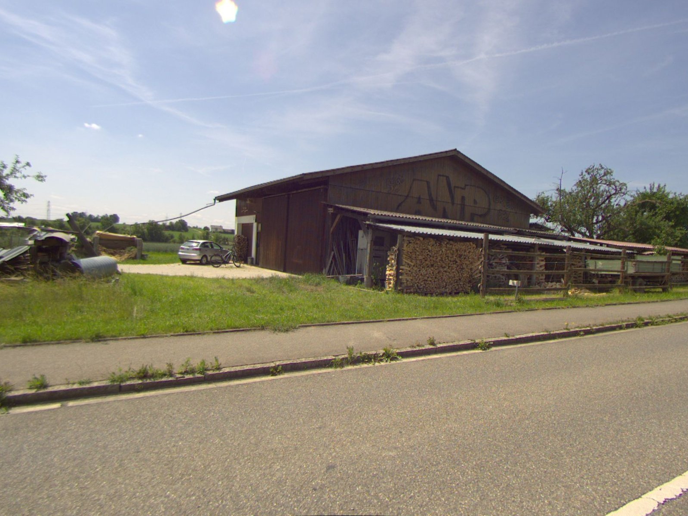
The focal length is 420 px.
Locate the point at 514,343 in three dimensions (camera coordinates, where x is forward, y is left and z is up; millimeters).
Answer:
(7325, -2971, -1424)

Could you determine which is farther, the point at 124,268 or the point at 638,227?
the point at 638,227

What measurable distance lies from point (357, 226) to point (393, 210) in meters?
1.65

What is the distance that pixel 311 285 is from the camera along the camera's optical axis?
14990mm

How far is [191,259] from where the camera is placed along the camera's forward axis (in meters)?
26.5

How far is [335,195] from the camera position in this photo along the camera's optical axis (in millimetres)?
19888

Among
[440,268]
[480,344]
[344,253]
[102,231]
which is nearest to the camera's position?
[480,344]

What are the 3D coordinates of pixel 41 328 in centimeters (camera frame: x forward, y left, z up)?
(589, 419, -94)

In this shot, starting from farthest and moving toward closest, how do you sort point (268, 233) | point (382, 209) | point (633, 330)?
1. point (268, 233)
2. point (382, 209)
3. point (633, 330)

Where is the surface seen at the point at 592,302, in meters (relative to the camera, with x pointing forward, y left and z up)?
(12.30, -7.27, -1.26)

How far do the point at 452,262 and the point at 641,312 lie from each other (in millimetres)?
6306

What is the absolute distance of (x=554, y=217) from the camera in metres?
35.0

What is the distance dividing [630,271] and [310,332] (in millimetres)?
14639

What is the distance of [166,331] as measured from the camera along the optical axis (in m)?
6.30

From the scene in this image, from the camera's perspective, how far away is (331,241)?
19518 millimetres

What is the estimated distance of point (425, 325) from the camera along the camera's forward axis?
7795mm

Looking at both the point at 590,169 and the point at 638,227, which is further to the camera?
the point at 590,169

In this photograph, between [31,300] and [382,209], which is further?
[382,209]

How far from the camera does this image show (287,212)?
22.9 meters

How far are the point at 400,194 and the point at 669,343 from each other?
598 inches

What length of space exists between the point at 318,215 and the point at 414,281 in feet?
22.2

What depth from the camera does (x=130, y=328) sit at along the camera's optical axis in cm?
624

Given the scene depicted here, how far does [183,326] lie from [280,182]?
668 inches
